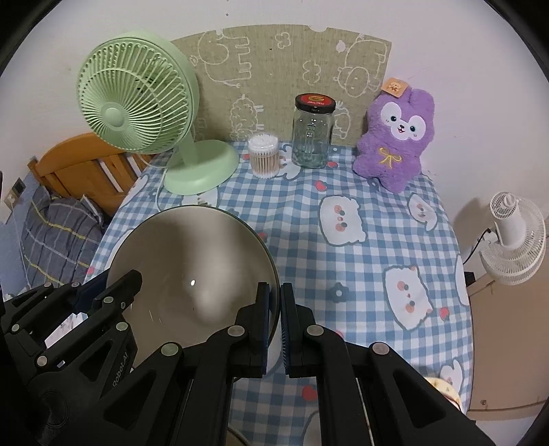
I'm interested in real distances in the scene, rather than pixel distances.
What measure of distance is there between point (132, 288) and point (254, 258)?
0.095 meters

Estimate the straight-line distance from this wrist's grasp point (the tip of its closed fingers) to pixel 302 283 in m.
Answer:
0.162

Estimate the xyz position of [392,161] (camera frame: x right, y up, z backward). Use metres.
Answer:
(0.219, 0.138, -0.328)

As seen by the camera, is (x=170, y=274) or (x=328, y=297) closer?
(x=170, y=274)

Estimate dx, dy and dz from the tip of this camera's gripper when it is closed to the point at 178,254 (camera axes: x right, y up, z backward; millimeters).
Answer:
(-80, 21, -34)

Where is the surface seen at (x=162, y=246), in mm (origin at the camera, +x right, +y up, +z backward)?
(-90, -9, -156)

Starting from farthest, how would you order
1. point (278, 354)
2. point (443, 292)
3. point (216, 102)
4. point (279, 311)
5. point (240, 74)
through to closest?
point (216, 102)
point (240, 74)
point (443, 292)
point (278, 354)
point (279, 311)

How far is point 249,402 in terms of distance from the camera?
0.197 metres

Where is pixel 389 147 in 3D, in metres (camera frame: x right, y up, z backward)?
(0.210, 0.160, -0.316)

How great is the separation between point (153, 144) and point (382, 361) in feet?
1.139

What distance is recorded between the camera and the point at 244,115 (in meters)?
0.417

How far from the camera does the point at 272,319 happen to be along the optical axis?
0.379 feet

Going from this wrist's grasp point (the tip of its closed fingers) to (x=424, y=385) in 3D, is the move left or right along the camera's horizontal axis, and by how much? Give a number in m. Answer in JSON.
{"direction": "right", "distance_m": 0.049}

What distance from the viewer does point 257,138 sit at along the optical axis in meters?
0.354

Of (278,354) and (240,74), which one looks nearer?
(278,354)

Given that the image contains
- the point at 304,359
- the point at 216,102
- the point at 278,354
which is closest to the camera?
the point at 304,359

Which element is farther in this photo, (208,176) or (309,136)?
(208,176)

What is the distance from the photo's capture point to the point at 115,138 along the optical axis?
0.228 metres

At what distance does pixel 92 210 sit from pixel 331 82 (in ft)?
3.285

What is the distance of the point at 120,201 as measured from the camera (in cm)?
69.7

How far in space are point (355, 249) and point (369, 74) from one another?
0.341m

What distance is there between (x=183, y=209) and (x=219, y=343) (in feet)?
0.363

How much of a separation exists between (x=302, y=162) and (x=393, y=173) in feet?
0.592

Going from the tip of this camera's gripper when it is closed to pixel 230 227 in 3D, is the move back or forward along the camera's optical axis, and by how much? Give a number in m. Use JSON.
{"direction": "forward", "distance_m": 0.019}

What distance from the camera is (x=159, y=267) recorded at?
0.515 ft

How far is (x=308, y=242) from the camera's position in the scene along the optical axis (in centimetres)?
31.7

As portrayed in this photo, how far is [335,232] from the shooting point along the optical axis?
0.327 meters
